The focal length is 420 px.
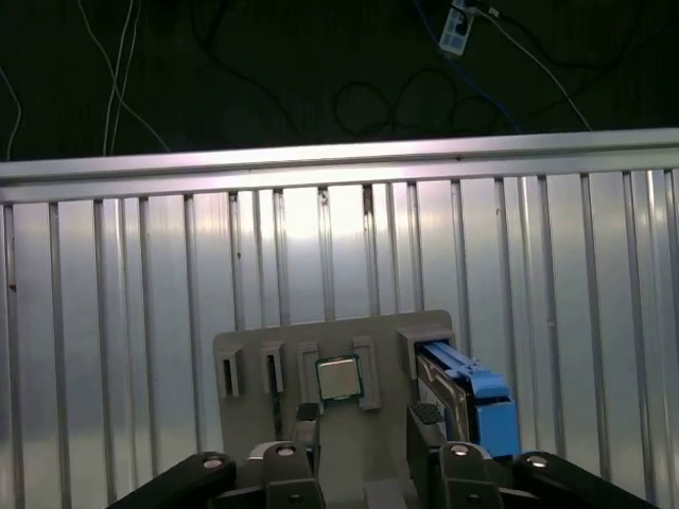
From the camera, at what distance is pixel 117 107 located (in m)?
1.213

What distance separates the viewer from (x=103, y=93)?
3.981 feet

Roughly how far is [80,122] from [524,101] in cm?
130.7

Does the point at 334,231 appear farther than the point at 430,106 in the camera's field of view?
No

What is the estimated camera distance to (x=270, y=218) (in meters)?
0.375

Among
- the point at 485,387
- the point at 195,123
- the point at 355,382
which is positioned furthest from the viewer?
the point at 195,123

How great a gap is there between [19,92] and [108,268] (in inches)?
47.82

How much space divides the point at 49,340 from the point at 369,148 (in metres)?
0.330

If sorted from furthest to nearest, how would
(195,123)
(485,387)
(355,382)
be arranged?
1. (195,123)
2. (355,382)
3. (485,387)

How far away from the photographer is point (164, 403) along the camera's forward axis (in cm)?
36.7

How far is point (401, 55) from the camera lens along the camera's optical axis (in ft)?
4.036

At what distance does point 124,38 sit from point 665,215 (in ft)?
4.557

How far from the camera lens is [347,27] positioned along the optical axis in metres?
1.227

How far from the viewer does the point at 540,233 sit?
38.0 cm

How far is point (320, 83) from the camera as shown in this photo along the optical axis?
1.224 m

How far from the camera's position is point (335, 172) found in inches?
14.85

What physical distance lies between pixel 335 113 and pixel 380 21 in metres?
0.307

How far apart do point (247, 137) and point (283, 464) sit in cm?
120.6

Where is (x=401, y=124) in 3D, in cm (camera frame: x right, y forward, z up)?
(18.6, 122.8, 39.8)

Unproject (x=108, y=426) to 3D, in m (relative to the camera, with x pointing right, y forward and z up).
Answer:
(-0.202, 0.368, -0.147)

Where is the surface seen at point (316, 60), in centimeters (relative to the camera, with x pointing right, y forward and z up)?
(-6.2, 122.4, 58.5)

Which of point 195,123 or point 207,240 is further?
point 195,123
